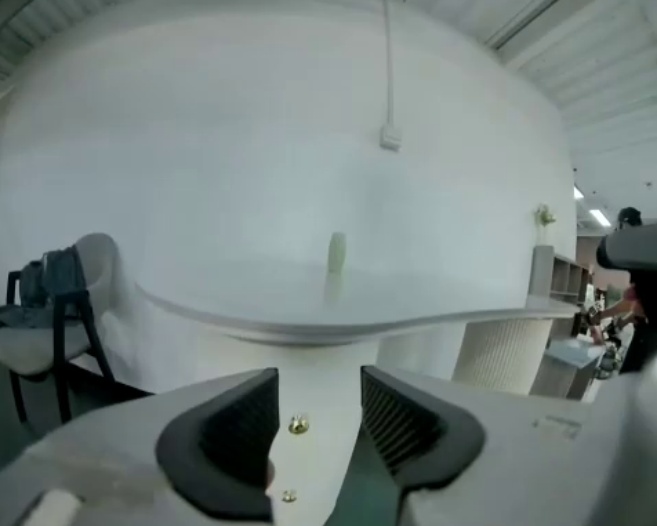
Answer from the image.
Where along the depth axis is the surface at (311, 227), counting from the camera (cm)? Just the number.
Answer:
76.7
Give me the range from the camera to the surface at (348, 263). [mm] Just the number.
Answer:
805
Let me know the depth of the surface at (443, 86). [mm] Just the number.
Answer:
840
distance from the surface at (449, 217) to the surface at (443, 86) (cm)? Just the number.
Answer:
73.2
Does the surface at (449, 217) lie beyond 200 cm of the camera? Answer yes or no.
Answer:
no
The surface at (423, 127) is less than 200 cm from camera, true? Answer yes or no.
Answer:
yes
